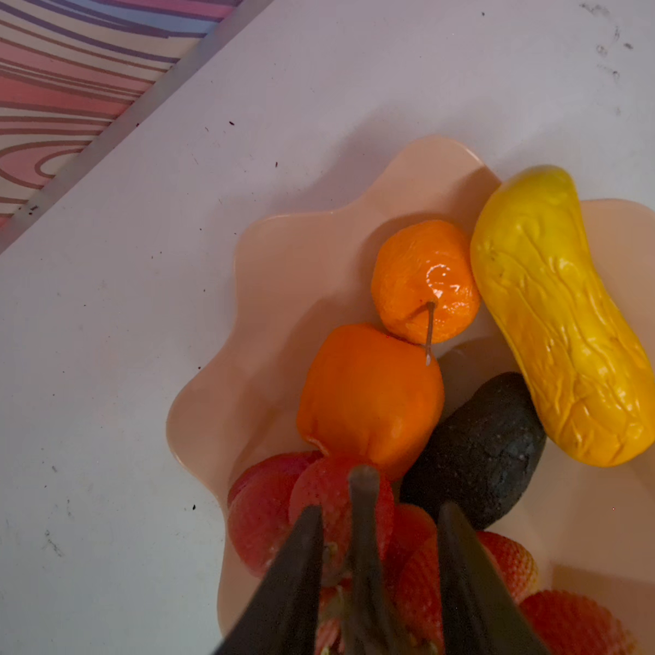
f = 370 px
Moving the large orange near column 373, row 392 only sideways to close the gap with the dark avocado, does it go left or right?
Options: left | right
right
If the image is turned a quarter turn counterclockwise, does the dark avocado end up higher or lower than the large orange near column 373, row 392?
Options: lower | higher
higher
